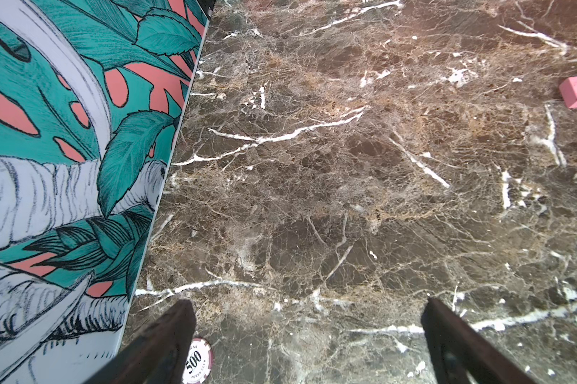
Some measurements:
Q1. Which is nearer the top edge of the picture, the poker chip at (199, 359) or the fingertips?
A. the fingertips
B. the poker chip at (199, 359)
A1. A

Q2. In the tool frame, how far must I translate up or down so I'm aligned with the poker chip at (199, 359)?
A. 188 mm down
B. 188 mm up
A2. A

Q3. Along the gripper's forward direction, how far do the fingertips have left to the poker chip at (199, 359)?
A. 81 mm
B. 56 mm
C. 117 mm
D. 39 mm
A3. A

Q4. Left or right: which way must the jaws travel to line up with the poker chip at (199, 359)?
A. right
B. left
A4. B

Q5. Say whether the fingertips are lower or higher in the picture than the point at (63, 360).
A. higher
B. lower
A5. A

